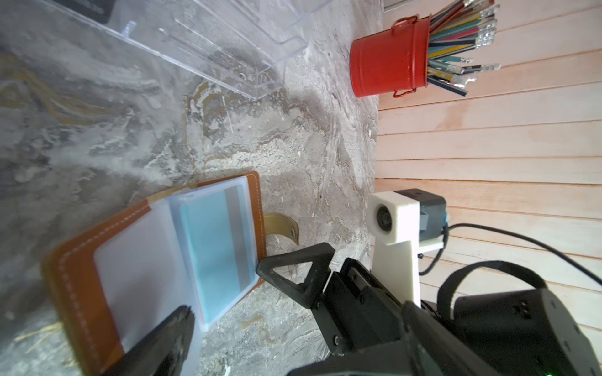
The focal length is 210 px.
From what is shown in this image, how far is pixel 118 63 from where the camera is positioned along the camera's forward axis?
0.362ft

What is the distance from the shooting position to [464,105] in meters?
0.516

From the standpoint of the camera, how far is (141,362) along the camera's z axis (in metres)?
0.064

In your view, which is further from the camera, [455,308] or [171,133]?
[455,308]

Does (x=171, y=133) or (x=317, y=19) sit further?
(x=317, y=19)

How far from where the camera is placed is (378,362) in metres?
0.112

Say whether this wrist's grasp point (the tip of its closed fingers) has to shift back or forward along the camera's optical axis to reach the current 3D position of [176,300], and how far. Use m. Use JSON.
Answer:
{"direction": "forward", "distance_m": 0.040}

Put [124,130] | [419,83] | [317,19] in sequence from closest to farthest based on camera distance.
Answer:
[124,130], [317,19], [419,83]

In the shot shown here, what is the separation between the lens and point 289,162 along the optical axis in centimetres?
24.2

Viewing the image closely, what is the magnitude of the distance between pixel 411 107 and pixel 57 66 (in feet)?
2.180

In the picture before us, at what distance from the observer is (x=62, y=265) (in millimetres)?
87

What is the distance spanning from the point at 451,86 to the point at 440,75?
0.023m

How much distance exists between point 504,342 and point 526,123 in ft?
1.778

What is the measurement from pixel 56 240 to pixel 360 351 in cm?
15.9

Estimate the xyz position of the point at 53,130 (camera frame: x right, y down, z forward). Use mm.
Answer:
(-107, -27, 93)

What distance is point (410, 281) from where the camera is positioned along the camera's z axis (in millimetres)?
155

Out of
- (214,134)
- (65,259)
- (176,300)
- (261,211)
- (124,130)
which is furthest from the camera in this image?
(261,211)

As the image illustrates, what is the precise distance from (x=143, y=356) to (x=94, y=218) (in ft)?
0.251

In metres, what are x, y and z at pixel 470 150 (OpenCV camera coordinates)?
(0.435, -0.101, 0.522)

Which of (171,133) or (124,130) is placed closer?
(124,130)

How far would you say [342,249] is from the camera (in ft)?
1.319

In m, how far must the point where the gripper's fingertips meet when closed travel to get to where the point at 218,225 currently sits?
0.087

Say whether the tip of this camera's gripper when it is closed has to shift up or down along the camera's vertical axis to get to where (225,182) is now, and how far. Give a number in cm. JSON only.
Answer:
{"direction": "up", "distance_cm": 5.9}

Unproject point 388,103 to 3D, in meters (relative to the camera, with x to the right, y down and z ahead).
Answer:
(0.269, -0.242, 0.604)

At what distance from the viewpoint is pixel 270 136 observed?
211 millimetres

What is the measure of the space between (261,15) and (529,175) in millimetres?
633

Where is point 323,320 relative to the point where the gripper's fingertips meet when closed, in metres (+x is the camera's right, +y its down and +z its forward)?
(0.029, 0.063, 0.110)
